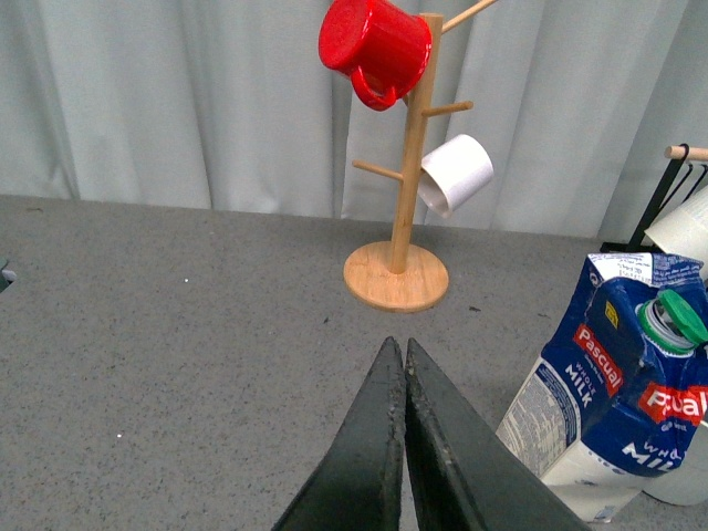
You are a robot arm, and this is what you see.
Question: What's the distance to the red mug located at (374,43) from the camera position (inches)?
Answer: About 13 inches from the camera.

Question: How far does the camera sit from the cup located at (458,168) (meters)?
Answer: About 0.46 meters.

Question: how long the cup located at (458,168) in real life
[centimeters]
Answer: 9 centimeters or so.

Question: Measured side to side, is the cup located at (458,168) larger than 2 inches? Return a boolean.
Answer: True

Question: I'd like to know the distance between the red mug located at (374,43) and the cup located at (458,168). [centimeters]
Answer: Approximately 17 centimeters.

